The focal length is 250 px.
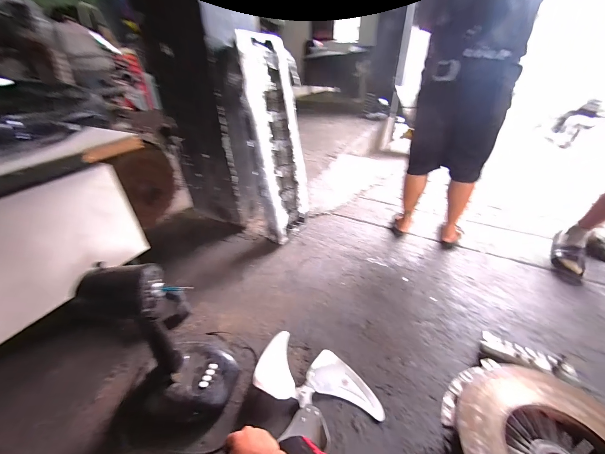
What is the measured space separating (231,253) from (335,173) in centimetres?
130.6

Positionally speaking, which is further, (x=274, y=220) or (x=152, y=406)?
(x=274, y=220)

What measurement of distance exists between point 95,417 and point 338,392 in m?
0.722

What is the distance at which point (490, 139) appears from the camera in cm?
114.1

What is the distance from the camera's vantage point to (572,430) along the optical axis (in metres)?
0.619

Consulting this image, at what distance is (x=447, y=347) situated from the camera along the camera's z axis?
0.887 metres

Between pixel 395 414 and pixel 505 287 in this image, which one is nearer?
pixel 395 414

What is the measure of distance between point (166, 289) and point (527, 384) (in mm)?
946

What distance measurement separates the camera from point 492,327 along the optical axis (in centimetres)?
96.1

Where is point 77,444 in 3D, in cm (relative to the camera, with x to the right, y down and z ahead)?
(-61.2, 59.2, 69.6)

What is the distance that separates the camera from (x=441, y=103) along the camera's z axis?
115.3 cm

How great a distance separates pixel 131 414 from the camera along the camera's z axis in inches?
28.13

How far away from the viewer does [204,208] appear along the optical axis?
1.584 meters

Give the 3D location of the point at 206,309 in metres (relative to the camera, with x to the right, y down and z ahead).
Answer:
(-0.393, 0.339, 1.049)

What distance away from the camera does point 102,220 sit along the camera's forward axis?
71.7 centimetres

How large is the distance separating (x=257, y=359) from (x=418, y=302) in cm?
68.4

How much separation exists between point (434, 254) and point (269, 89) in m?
1.160

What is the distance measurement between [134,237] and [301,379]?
0.692 m

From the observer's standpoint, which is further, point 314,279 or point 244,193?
point 244,193

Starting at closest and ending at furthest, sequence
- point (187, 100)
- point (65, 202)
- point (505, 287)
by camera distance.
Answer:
point (65, 202)
point (505, 287)
point (187, 100)

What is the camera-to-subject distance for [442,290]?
43.70 inches

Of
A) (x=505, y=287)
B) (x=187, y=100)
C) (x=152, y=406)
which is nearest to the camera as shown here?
(x=152, y=406)

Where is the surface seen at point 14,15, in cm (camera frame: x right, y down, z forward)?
(-118.2, -86.9, 104.7)
